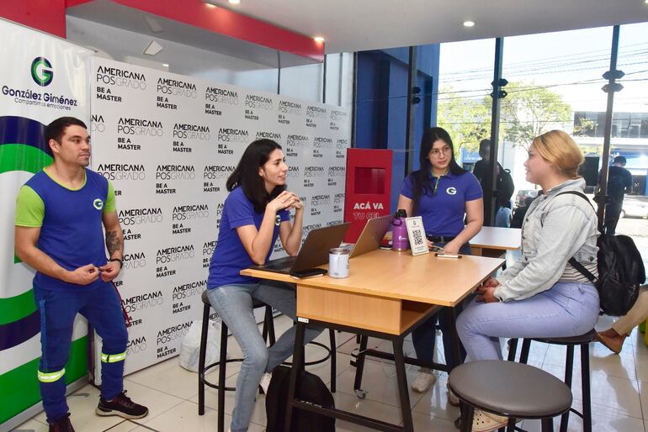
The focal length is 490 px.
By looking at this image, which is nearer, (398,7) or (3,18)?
(3,18)

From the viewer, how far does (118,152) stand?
3.00 meters

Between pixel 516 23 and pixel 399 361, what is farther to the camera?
pixel 516 23

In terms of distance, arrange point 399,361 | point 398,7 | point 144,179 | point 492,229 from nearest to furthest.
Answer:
point 399,361 < point 144,179 < point 398,7 < point 492,229

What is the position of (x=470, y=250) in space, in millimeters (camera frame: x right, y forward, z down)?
(992, 3295, 230)

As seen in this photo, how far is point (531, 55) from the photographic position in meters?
5.33

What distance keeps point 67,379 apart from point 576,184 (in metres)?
2.90

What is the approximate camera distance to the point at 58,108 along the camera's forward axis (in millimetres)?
2613

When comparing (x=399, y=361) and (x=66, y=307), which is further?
(x=66, y=307)

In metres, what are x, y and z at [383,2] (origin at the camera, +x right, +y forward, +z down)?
(0.45, 3.67, -1.61)

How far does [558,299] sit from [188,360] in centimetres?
233

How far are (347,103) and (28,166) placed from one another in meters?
4.55

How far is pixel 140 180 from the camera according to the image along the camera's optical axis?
3.13 meters

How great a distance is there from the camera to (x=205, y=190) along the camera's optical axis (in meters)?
3.63

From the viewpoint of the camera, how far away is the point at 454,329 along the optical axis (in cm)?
248

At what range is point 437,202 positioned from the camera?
2.96m

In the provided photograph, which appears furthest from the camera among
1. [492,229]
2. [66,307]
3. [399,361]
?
[492,229]

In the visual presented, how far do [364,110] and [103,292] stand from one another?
472cm

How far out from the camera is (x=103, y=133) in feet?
9.55

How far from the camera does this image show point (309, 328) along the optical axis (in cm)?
227

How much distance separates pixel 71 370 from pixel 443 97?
15.9 ft

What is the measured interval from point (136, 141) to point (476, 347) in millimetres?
2348

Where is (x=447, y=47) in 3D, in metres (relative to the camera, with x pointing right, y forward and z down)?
(1.47, 5.83, -2.02)
